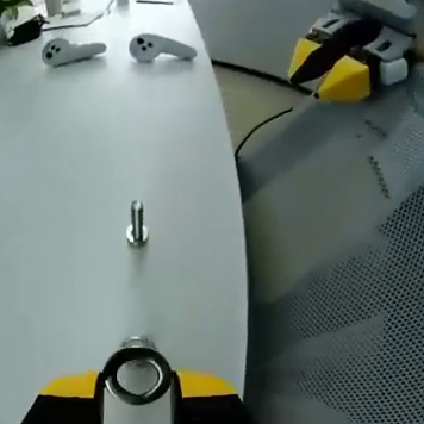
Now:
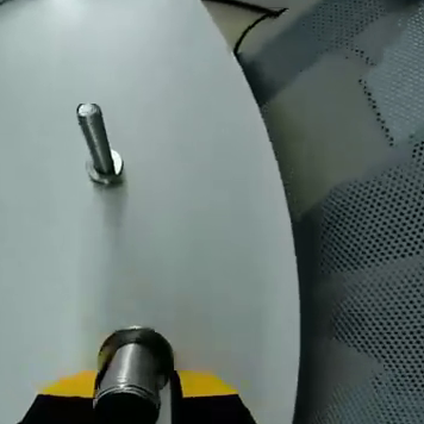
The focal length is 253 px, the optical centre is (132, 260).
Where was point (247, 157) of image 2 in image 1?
[227, 238]
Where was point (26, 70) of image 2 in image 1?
[89, 147]
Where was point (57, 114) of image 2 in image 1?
[109, 191]
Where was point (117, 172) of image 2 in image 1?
[144, 239]
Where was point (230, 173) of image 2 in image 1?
[213, 247]
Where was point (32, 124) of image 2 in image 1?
[92, 193]
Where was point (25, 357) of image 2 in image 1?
[63, 344]
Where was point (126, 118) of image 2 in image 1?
[154, 203]
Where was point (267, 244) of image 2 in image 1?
[231, 294]
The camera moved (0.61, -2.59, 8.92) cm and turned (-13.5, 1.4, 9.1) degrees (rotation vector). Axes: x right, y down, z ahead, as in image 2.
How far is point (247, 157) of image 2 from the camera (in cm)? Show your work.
Same point in image 1: (227, 238)
Lens distortion: too large to triangulate
Depth by eye ≈ 14.4 cm
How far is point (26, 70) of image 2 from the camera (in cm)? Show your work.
Same point in image 1: (89, 147)
Lens distortion: too large to triangulate
Depth by eye ≈ 16.5 cm
